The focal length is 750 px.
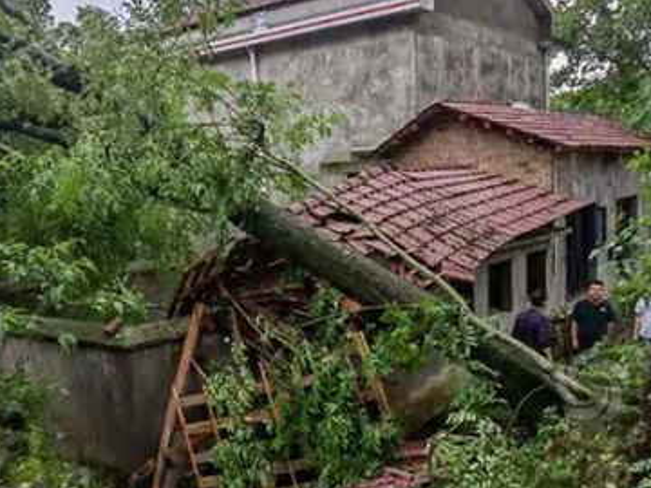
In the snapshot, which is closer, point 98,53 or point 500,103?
point 98,53

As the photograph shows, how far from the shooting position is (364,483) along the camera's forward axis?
6.63 meters

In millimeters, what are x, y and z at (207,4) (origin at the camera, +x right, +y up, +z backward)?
(-1070, 2171, -6836)

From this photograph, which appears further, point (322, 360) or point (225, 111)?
point (225, 111)

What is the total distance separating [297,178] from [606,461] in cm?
395

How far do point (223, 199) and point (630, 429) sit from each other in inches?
163

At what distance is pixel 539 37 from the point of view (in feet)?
54.2

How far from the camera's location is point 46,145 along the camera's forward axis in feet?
24.3

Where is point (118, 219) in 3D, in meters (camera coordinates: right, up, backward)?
(-1.77, 0.21, -6.50)

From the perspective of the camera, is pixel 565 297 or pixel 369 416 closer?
pixel 369 416

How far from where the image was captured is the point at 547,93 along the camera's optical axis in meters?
16.9

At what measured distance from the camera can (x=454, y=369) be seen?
7.36 metres

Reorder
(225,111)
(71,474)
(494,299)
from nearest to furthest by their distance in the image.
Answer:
(71,474), (225,111), (494,299)

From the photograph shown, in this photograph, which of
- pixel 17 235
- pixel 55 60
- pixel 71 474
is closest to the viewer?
pixel 71 474

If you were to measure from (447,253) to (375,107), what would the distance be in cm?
561

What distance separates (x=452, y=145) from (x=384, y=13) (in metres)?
2.50

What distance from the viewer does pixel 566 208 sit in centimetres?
1150

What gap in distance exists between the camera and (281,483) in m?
7.00

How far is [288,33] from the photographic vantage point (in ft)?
44.3

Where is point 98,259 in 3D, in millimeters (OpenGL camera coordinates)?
(-1957, -133, -6558)

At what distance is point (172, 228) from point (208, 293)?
81 cm

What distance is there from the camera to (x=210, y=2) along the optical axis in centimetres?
681

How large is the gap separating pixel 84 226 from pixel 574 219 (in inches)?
366
